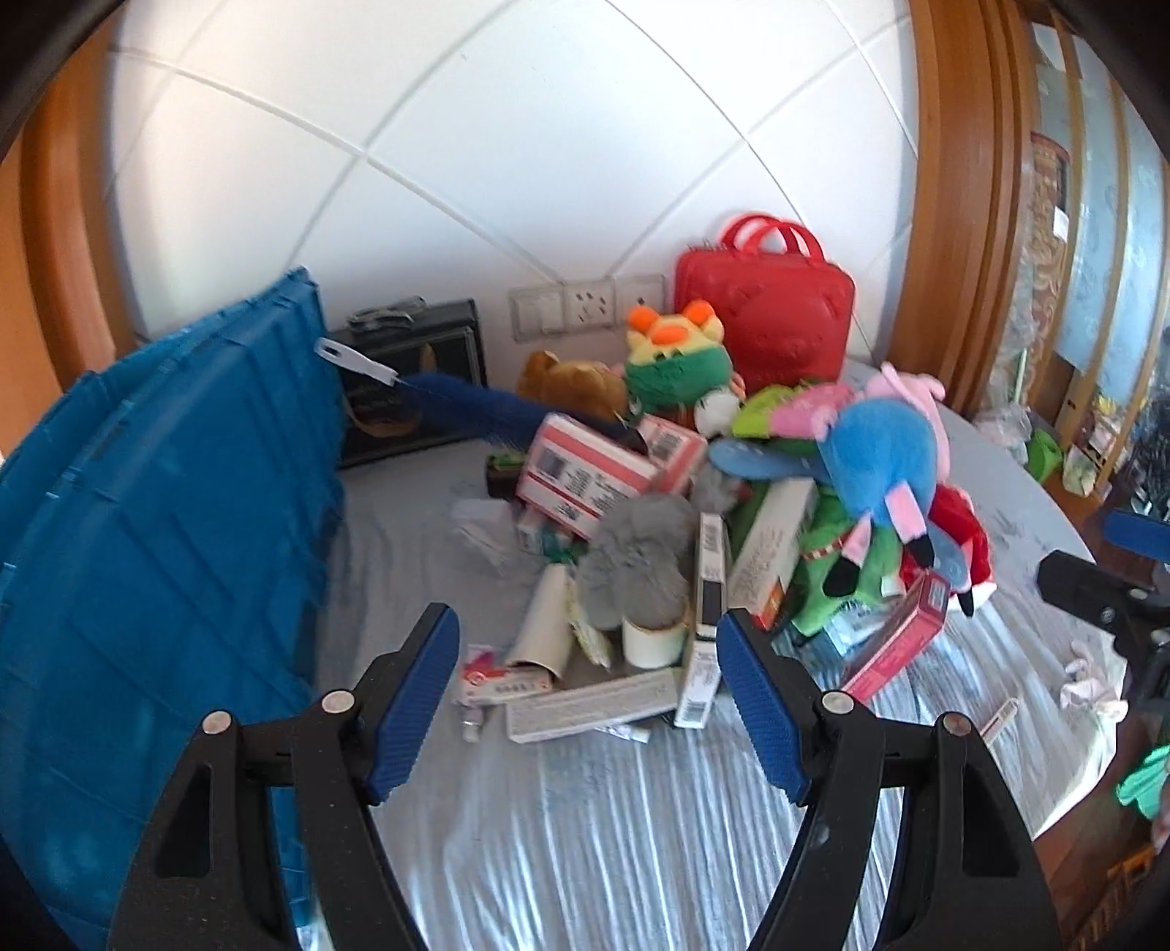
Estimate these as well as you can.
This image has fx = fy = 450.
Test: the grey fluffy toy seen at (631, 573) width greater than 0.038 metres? yes
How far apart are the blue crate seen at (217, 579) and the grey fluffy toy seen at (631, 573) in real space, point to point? about 25.3 centimetres
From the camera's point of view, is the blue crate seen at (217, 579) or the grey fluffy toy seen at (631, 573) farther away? the grey fluffy toy
